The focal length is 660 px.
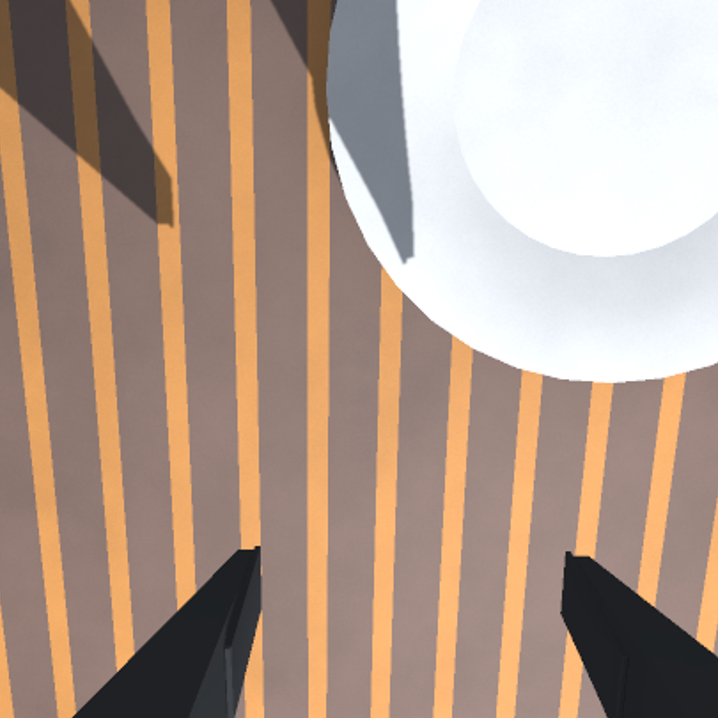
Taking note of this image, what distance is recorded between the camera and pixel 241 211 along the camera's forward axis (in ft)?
0.71

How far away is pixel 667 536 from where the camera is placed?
253mm

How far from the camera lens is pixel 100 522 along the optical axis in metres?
0.25

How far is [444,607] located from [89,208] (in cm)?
19.4

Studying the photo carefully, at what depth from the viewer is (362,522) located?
249 mm

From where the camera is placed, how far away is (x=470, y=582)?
0.842 ft

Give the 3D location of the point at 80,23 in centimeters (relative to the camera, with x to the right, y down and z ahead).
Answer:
(-8.7, -10.5, 20.0)

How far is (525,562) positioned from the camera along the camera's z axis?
255 millimetres

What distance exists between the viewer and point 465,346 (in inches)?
9.10

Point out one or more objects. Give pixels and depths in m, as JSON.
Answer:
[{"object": "plate", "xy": [598, 91], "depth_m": 0.205}]

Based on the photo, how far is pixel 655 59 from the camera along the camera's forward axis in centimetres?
20.3

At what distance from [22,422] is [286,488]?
9.7cm

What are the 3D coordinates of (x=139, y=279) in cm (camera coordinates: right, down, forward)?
(-7.5, -2.7, 22.2)
